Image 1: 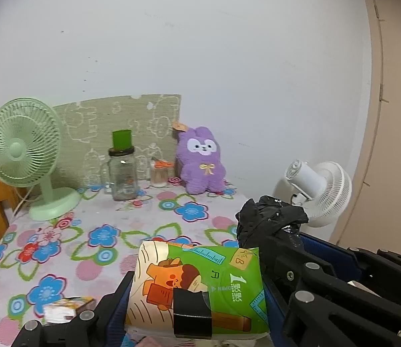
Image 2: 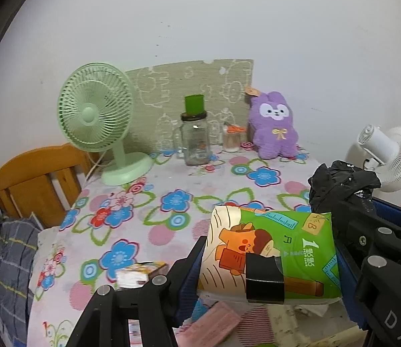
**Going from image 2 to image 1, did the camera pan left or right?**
right

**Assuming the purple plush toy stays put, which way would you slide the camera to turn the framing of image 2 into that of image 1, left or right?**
right

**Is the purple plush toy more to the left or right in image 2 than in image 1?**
right

